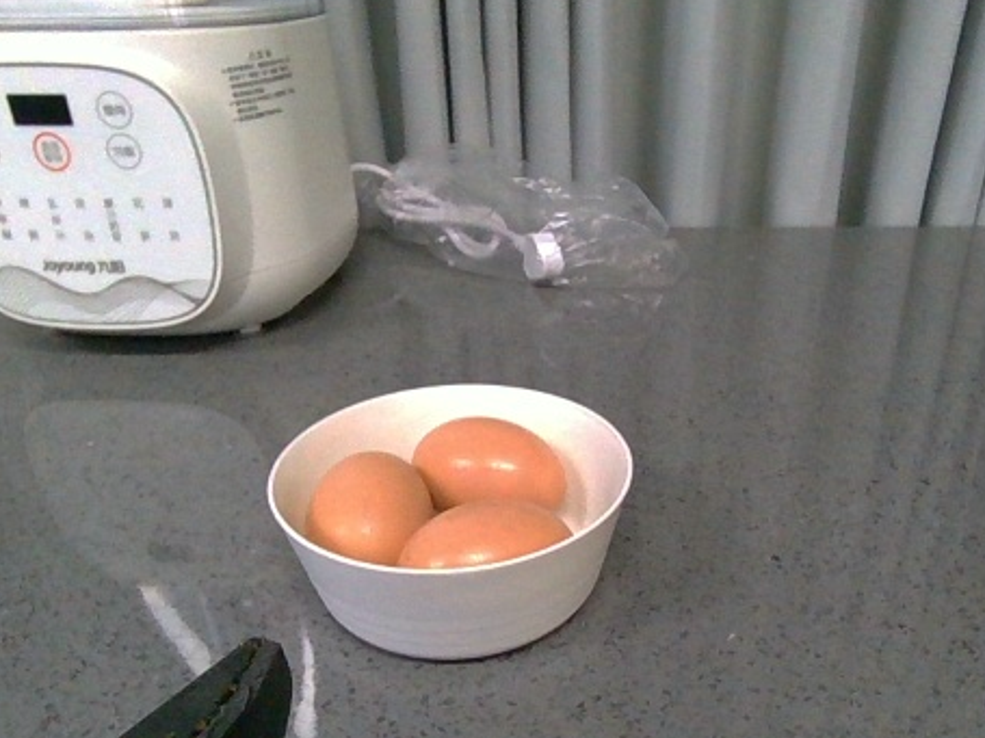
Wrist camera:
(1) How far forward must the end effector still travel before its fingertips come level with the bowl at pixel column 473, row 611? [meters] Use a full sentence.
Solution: The axial distance from the jaws to the bowl is 0.121 m.
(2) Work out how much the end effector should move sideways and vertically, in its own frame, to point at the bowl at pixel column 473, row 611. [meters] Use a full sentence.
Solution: To line the gripper up with the bowl at pixel column 473, row 611 in its own frame, it should move 0.032 m to the left and 0.092 m down.
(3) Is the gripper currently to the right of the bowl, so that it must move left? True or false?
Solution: True
